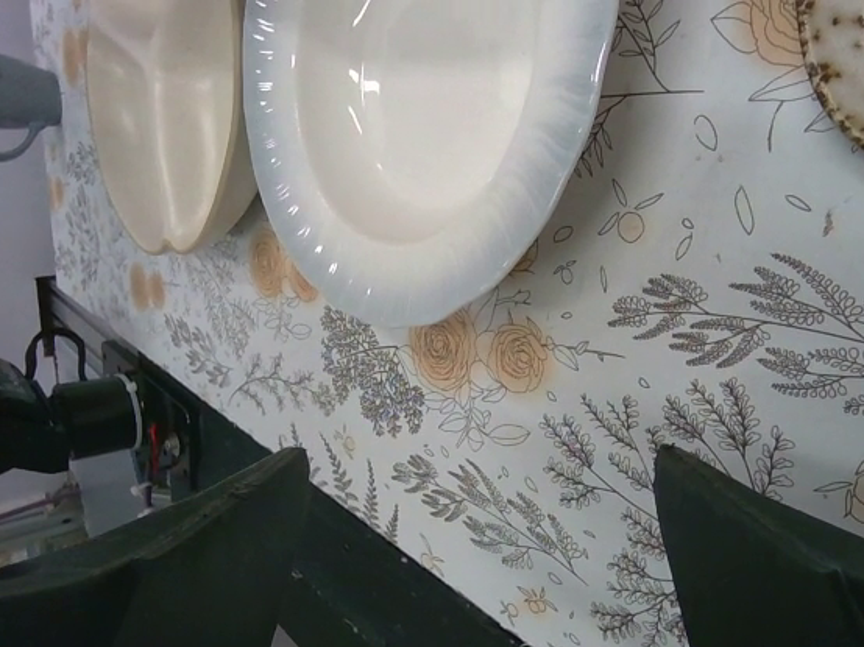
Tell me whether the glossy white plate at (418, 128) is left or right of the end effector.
left
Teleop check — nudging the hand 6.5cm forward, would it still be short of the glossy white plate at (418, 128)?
yes
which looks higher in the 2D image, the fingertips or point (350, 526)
the fingertips
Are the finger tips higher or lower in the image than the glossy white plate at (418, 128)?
lower
